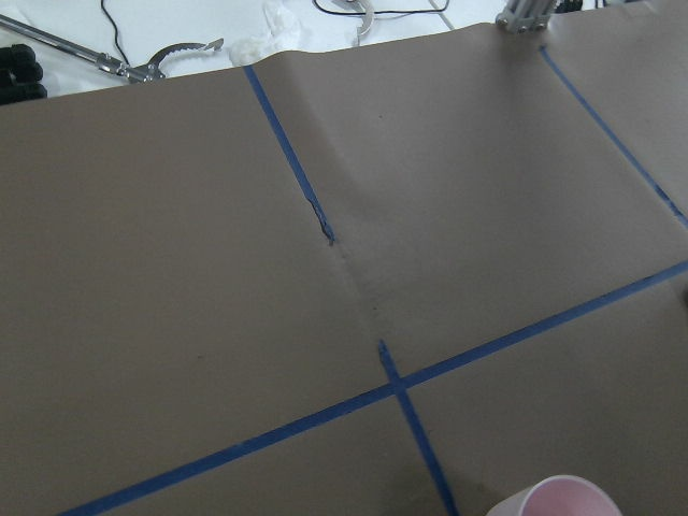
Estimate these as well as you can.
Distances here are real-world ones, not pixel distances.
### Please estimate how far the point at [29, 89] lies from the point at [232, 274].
0.386 m

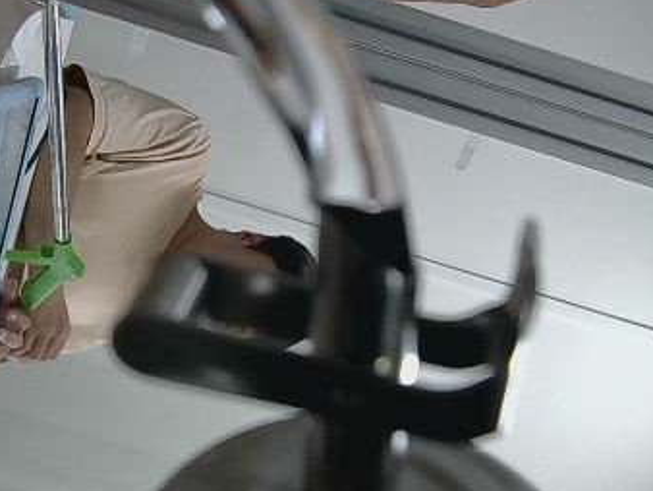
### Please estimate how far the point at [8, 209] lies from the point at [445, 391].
0.957 m

